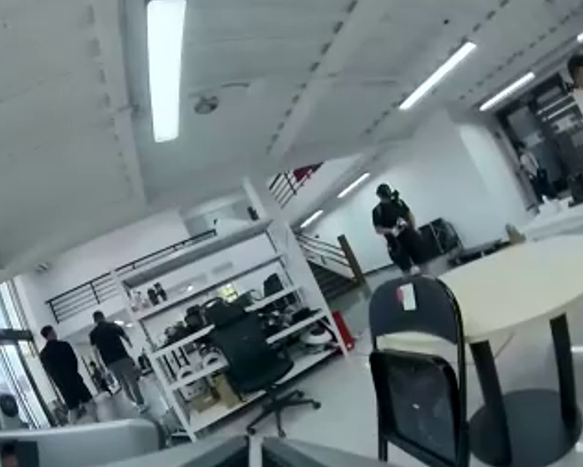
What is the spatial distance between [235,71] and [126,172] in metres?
1.50

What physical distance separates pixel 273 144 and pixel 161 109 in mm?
2225

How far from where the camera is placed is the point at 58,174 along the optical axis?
82.88 inches

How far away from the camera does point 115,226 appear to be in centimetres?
306.0

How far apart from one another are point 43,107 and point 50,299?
776.7 cm

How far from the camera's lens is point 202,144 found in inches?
122.70

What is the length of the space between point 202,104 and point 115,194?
1747 mm

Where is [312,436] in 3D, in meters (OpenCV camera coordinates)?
(0.184, 1.403, 1.628)

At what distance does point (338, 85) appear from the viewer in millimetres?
3299

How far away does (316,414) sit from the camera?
6.332ft

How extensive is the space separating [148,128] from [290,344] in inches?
118.42

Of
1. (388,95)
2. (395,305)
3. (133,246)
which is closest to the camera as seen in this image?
(395,305)

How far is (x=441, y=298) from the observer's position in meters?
0.72

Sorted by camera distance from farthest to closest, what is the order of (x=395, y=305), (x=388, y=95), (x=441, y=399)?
(x=388, y=95) → (x=395, y=305) → (x=441, y=399)

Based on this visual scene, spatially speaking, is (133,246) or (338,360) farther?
(133,246)

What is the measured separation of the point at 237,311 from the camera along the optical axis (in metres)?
2.63

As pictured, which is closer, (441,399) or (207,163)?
(441,399)

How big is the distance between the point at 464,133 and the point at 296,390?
16.796 ft

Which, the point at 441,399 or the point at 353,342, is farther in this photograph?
the point at 353,342

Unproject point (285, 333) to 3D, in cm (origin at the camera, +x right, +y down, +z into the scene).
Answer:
(-5.6, 104.2, 281.0)

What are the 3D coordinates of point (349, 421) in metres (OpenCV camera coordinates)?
(0.443, 1.285, 1.656)

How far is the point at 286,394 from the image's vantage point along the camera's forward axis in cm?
254.3

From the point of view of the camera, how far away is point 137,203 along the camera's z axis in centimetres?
317.1
